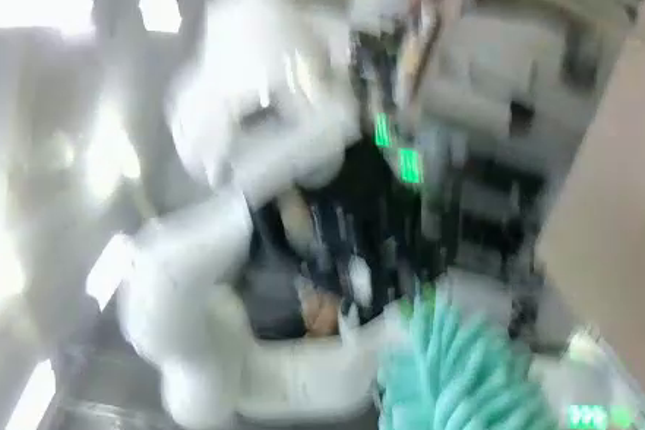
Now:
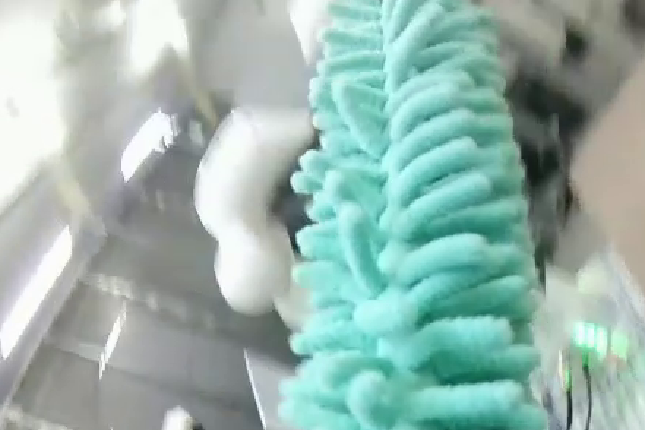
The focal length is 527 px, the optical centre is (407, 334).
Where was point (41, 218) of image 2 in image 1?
[19, 354]
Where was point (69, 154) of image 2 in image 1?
[35, 292]
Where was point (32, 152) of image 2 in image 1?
out of view
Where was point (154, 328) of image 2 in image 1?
out of view
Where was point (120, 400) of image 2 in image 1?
out of view
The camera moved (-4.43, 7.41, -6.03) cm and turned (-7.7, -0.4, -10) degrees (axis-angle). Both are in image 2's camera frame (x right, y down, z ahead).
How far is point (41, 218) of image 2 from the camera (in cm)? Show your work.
Same point in image 1: (19, 354)
Lens distortion: too large to triangulate
Estimated depth ≈ 244.2 cm
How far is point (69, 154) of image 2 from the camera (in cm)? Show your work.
Same point in image 1: (35, 292)
Lens distortion: too large to triangulate
Estimated depth ≈ 249.5 cm
